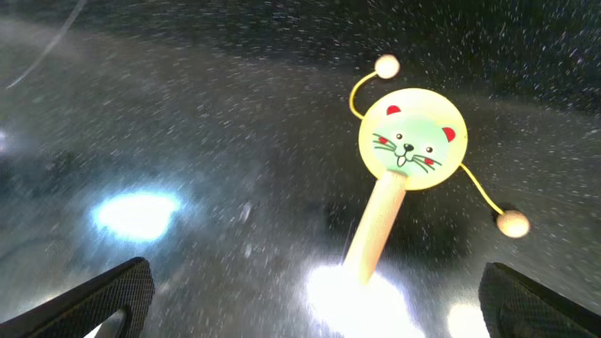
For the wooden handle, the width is 1.4 centimeters.
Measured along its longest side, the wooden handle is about 5.2 centimeters.
